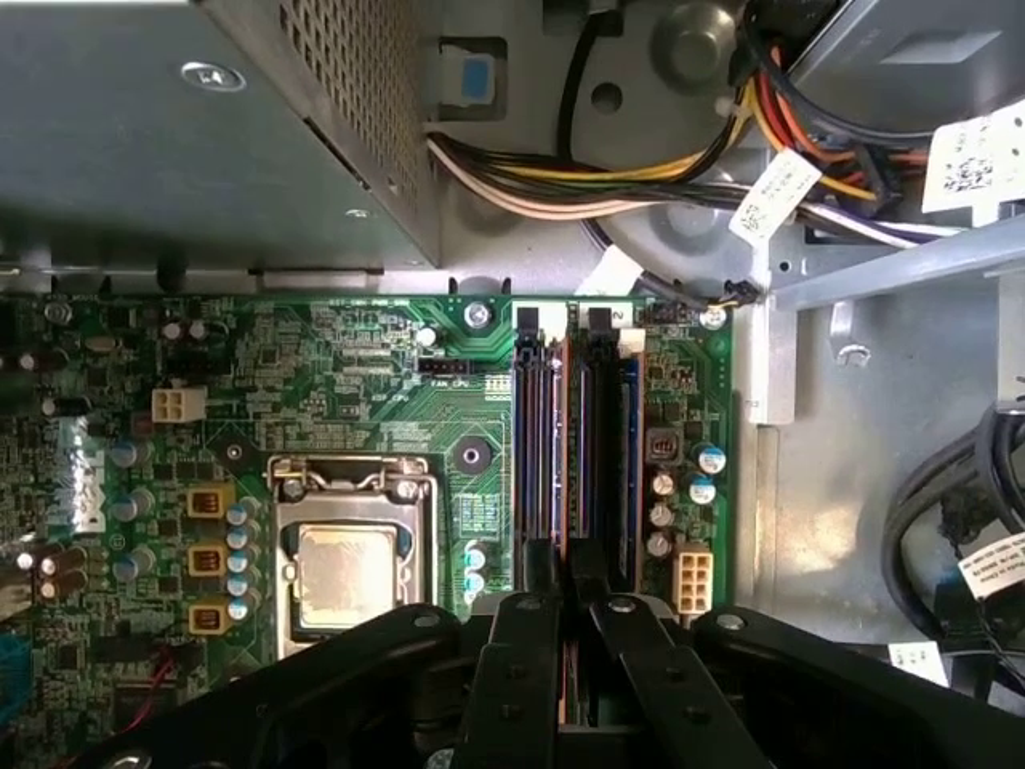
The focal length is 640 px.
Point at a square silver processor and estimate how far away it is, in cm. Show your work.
Location: (346, 585)
Opposite edges: (298, 577), (396, 577)
Span in the image = 396 - 298 = 98 px
True span ≈ 3.0 cm
Depth = focal length × true span / span in the image = 640 × 3.0 / 98 = 19.6 cm
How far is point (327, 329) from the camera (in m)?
0.197
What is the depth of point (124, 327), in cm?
19.8
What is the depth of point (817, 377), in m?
0.211
